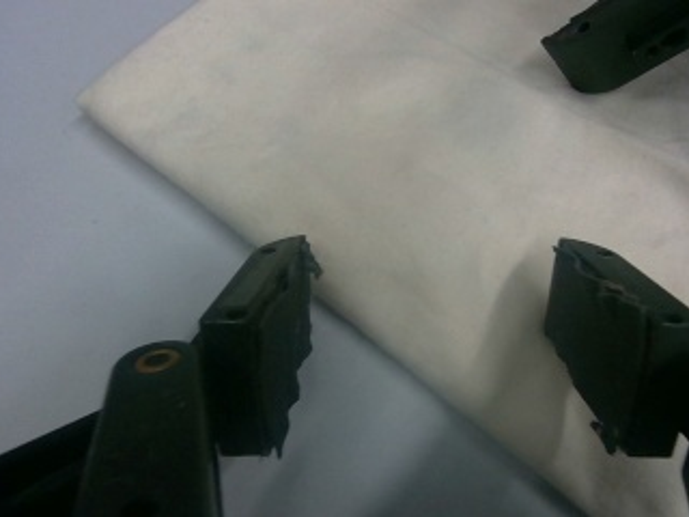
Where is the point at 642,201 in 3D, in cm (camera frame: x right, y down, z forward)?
(7.2, -1.4, 10.6)

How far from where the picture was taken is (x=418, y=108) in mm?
121

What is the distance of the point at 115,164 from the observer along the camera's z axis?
0.420ft

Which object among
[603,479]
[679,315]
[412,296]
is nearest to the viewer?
[679,315]

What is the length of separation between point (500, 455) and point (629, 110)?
0.094 m

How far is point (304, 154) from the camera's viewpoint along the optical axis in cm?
11.7

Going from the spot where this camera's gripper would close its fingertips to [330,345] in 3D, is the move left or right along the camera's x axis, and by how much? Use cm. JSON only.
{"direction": "left", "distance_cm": 2.3}

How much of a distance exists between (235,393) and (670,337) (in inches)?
2.35

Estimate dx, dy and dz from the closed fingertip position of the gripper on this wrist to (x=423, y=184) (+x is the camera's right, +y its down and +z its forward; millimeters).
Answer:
(-1, -25, -1)

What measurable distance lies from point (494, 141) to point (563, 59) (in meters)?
0.030

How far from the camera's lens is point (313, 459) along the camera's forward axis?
94 millimetres

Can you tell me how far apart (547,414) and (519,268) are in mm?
31

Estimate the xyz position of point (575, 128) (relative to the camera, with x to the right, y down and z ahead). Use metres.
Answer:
(0.060, -0.034, 0.116)

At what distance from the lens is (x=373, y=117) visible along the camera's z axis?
0.396 ft

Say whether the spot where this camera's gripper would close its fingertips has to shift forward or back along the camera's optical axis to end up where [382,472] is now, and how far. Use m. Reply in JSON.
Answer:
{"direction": "back", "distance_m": 0.020}

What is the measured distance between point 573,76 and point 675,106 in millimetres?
28

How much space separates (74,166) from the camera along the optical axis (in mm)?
128

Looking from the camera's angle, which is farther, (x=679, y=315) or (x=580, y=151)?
(x=580, y=151)

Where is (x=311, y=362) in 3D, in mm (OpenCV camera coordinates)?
(-7, 23, 102)

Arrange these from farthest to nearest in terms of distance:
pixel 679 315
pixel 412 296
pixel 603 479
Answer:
pixel 412 296, pixel 603 479, pixel 679 315

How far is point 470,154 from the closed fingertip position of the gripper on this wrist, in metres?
0.036

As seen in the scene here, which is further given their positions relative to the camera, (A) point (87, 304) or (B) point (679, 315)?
(A) point (87, 304)

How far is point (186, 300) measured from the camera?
0.110 meters

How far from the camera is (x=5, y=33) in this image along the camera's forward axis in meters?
0.152

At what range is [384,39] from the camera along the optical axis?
0.133 m

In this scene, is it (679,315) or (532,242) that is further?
(532,242)

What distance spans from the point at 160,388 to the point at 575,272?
0.066 metres
